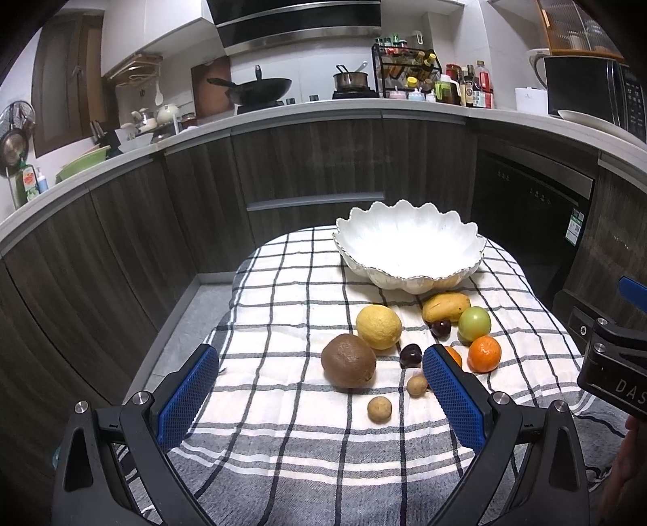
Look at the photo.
For this image, determine the depth of the surface at (x=193, y=311). (Unit: millimetres) 1128
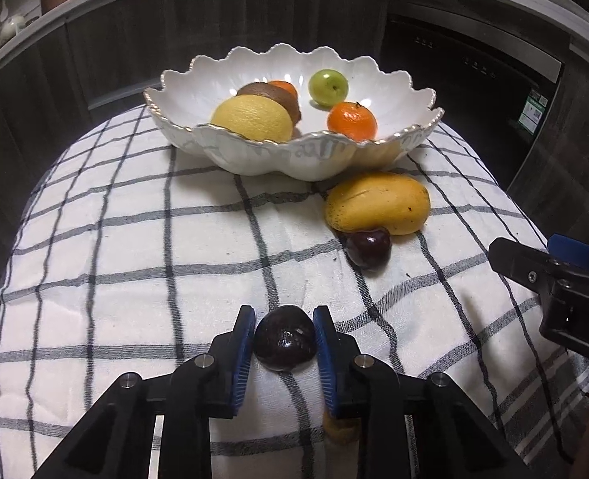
For this image, determine the depth of the surface at (x=92, y=140). (Unit: millimetres) 258
